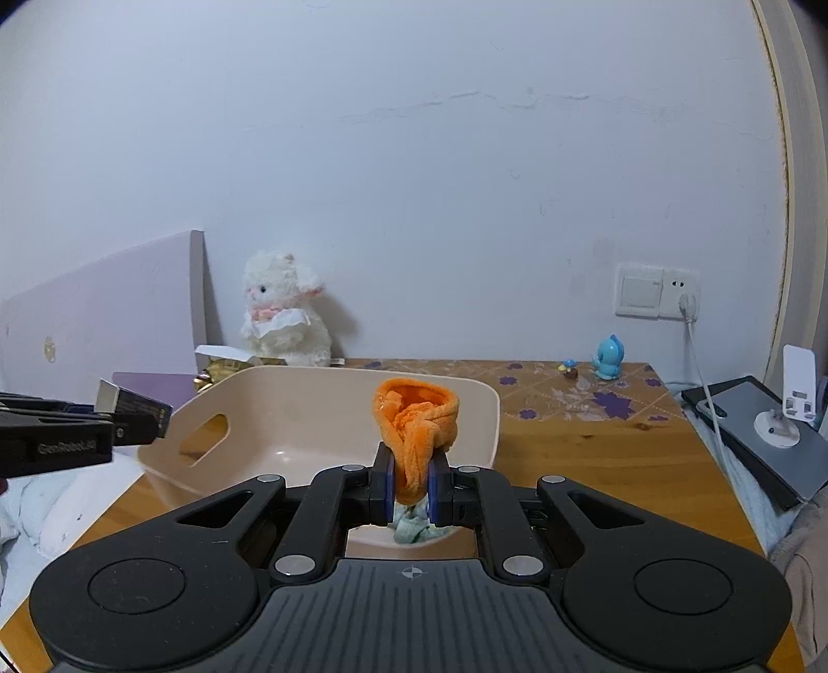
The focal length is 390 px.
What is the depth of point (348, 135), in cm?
56.3
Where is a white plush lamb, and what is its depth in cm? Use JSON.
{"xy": [283, 325], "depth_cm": 58.2}
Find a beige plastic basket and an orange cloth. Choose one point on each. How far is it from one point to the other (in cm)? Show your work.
Beige plastic basket: pixel (289, 421), depth ≈ 43.6 cm
Orange cloth: pixel (415, 414), depth ≈ 13.2 cm
Gap across the image ≈ 15.7 cm
Depth gap = 43.6 - 13.2 = 30.4 cm
Distance = sqrt(gap across the image^2 + depth gap^2) = sqrt(15.7^2 + 30.4^2) = 34.2 cm
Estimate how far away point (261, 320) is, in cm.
60.2
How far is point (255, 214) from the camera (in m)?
0.647
